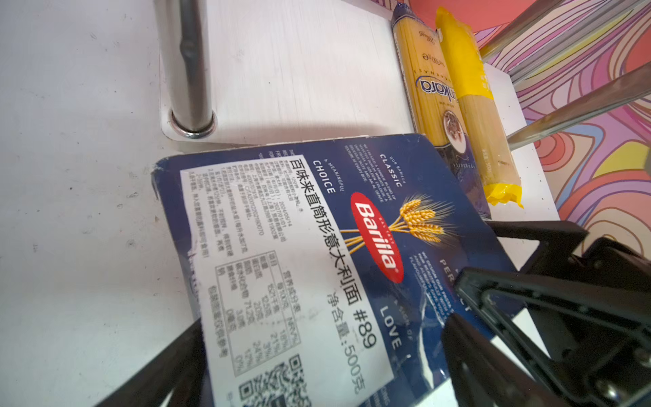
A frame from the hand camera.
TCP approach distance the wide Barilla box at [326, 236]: 0.04 metres
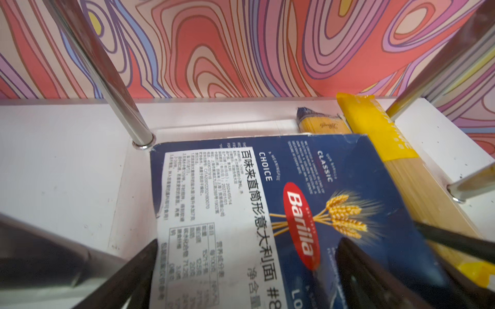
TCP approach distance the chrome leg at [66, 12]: 0.11 metres
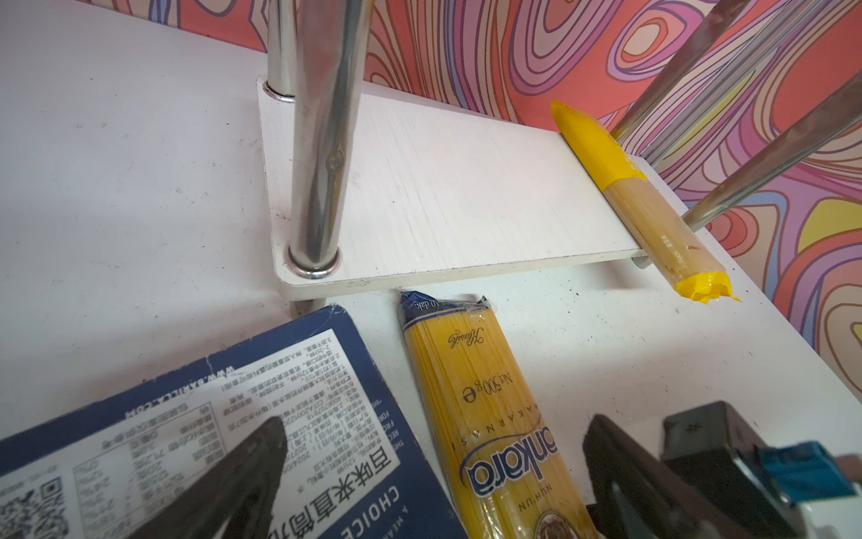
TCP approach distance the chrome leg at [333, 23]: 0.05 metres
